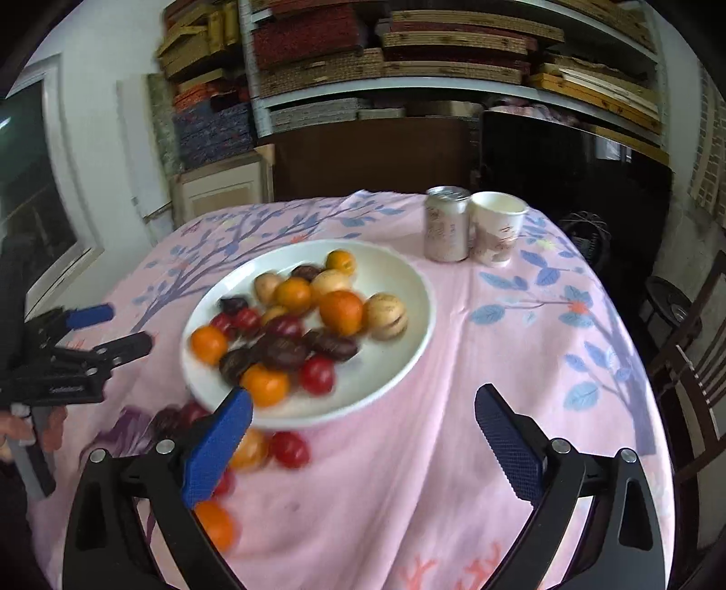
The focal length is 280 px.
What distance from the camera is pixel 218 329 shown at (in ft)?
0.84

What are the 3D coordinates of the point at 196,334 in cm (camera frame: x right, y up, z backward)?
(-15.8, -2.3, -23.0)

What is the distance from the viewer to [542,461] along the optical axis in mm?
59

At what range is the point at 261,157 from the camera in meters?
1.03

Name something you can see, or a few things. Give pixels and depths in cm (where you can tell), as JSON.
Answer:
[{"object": "striped pale fruit", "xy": [386, 316], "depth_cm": 23.8}, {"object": "drink can", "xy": [447, 225], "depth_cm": 32.0}, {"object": "wooden chair", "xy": [694, 345]}, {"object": "paper cup", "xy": [497, 227], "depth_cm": 29.4}]

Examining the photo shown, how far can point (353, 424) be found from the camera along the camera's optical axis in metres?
0.21

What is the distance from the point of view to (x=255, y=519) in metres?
0.15

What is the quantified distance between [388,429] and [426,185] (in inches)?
40.54

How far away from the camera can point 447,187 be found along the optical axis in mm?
336

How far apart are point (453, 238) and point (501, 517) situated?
30.3cm

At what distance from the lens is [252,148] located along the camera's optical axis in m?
1.11

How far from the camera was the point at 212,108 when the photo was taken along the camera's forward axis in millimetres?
1016

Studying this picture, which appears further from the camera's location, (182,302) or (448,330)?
(182,302)

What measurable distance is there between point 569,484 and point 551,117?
1295mm

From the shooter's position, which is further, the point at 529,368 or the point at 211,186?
the point at 211,186

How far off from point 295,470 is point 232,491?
55 millimetres

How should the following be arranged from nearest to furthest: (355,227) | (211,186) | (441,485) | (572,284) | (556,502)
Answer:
1. (556,502)
2. (441,485)
3. (572,284)
4. (355,227)
5. (211,186)

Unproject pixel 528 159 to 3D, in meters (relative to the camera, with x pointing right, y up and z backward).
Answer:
(0.586, 0.538, -0.766)
